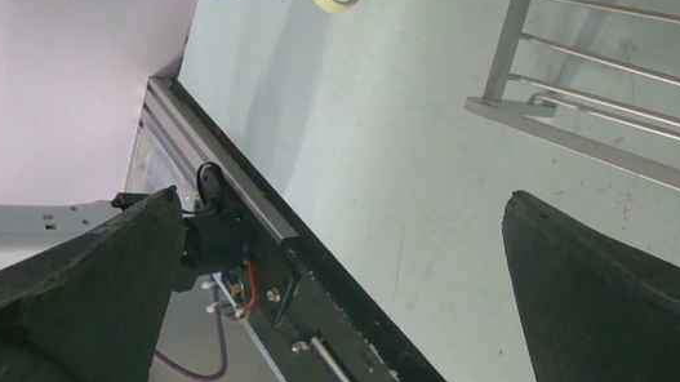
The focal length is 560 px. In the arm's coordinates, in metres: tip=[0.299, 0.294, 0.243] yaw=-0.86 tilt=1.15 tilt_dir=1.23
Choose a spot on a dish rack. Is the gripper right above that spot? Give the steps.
Dish rack: at (674, 176)
Spot straight below the gripper: (658, 174)
Offset right in the image ≈ 0.036 m
Offset up in the image ≈ 0.003 m
Image right, in the arm's axes = (cos(yaw), sin(yaw)) = (cos(-0.86), sin(-0.86)) = (0.652, -0.758)
Image up, in the arm's axes = (-sin(yaw), cos(yaw)) = (0.758, 0.652)
Move = offset right * image right + offset up * image up = 0.036 * (0.652, -0.758) + 0.003 * (0.758, 0.652) = (0.026, -0.025) m
Goal = tip + move = (0.299, 0.294) + (0.026, -0.025) = (0.325, 0.269) m
Length of the move = sqrt(0.026^2 + (-0.025)^2) = 0.036 m
Lined up (within 0.02 m)? 0.036 >= 0.02, so no
